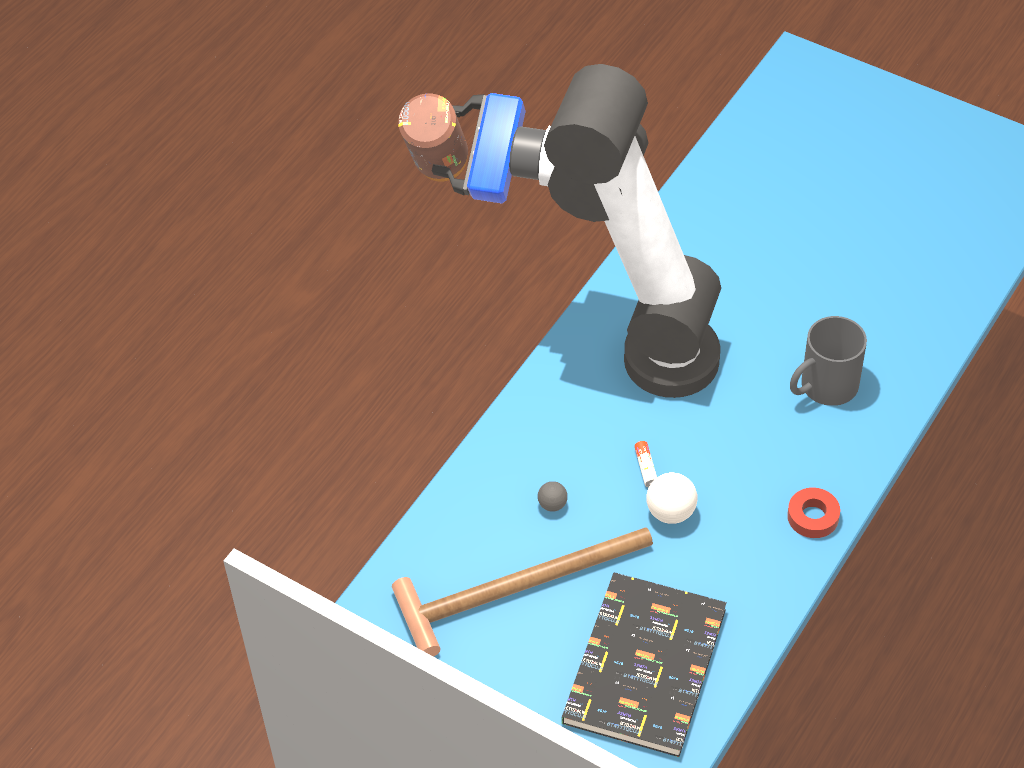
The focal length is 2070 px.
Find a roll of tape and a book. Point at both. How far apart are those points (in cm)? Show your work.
Roll of tape: at (811, 524), depth: about 270.1 cm
Book: at (645, 664), depth: about 258.1 cm
Offset in the image plane: about 27.9 cm
Depth offset = 270.1 - 258.1 = 12.0 cm
Distance = sqrt(offset in the image plane^2 + depth offset^2) = sqrt(27.9^2 + 12.0^2) = 30.4 cm
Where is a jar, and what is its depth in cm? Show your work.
Location: (433, 135)
Opposite edges: (417, 96), (445, 165)
Size in the image = sqrt((445 - 417)^2 + (165 - 96)^2) = 74 px
Real size: about 9.7 cm
Depth = focal length * real size / size in the image = 2070 * 9.7 / 74 = 271.3 cm
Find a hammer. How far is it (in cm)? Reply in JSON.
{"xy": [505, 586], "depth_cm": 265.0}
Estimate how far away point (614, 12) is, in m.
4.528
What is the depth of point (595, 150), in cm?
253.2
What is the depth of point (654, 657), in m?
2.586
